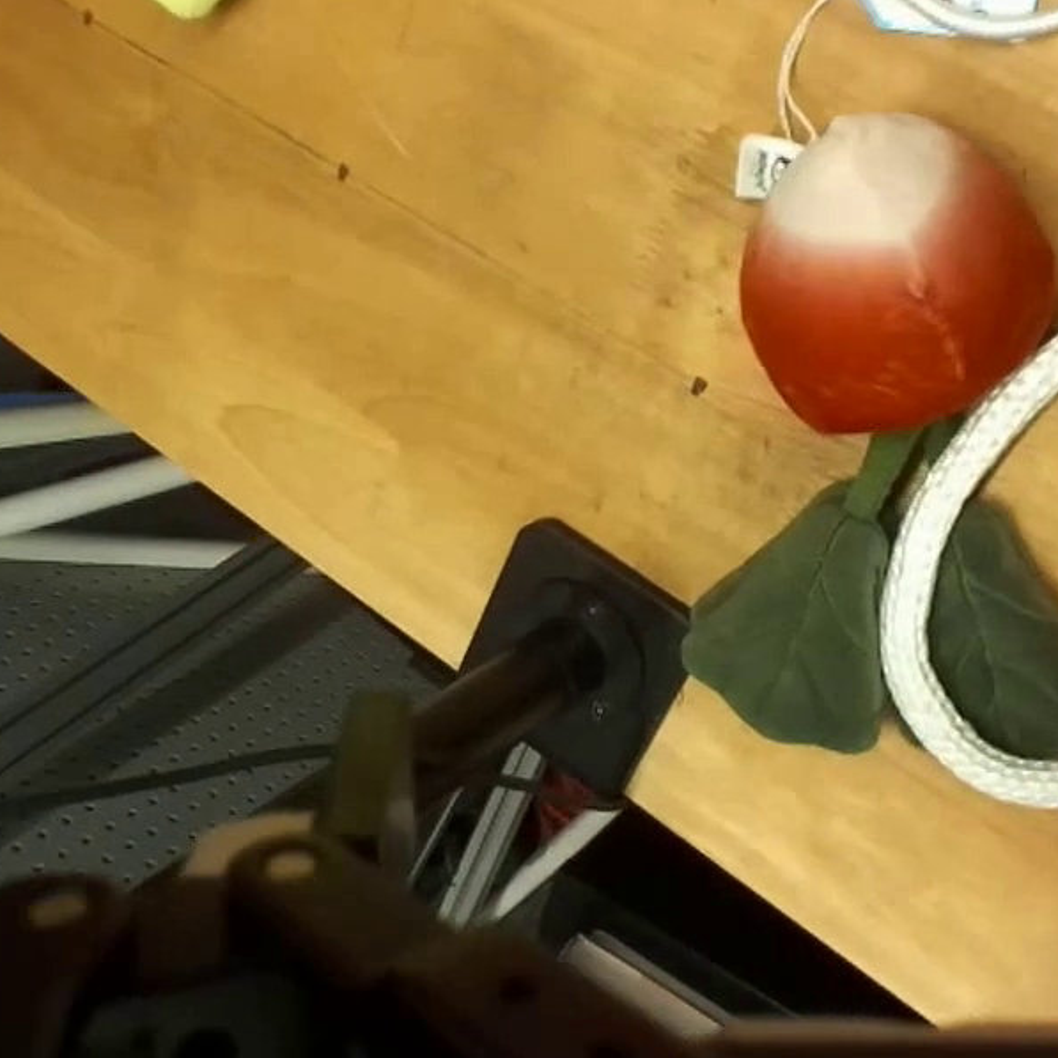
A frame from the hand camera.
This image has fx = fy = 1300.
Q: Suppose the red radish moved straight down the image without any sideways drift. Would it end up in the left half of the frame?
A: no
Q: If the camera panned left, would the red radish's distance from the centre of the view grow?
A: yes
